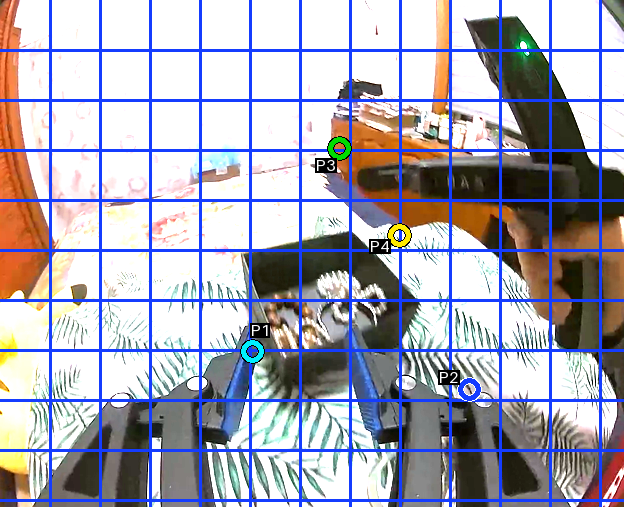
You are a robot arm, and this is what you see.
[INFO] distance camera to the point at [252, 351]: 0.108 m
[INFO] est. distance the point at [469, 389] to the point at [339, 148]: 2.161 m
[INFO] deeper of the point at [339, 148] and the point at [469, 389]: the point at [339, 148]
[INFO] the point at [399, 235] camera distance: 0.407 m
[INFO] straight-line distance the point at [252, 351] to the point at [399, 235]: 0.348 m
